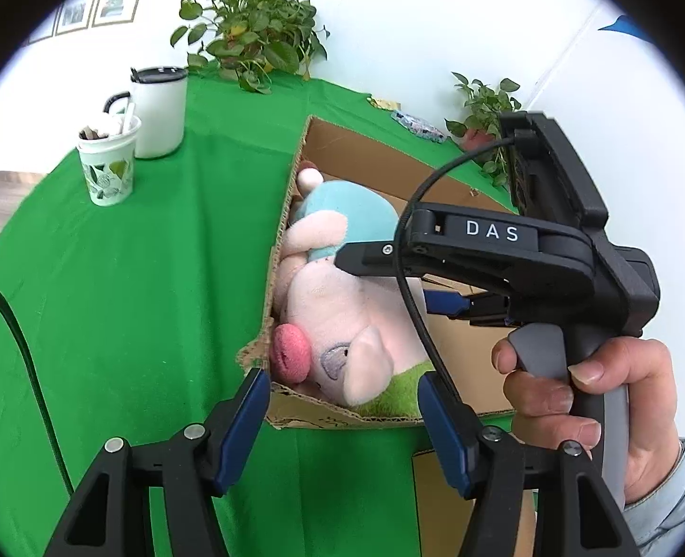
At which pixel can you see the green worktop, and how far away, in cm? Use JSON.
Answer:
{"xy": [126, 301], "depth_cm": 18.1}

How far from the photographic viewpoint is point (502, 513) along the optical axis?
3.9 cm

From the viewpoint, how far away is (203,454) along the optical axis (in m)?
0.064

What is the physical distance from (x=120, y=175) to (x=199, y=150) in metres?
0.138

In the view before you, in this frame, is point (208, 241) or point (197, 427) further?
point (208, 241)

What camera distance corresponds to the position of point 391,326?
161 mm

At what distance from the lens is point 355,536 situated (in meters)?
0.142

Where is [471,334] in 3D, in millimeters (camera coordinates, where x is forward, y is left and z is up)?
(320, -154, -65)

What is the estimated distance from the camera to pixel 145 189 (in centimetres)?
25.4

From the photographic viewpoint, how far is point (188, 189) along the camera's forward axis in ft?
0.910

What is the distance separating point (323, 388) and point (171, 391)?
104 mm

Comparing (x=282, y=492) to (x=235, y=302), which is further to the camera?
(x=235, y=302)

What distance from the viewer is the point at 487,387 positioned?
27.7cm

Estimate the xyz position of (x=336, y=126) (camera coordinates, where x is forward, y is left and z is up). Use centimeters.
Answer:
(35.8, 0.8, 20.7)

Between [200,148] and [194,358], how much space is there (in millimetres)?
296

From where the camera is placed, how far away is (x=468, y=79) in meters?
0.862

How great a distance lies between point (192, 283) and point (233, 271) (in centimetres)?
3.8
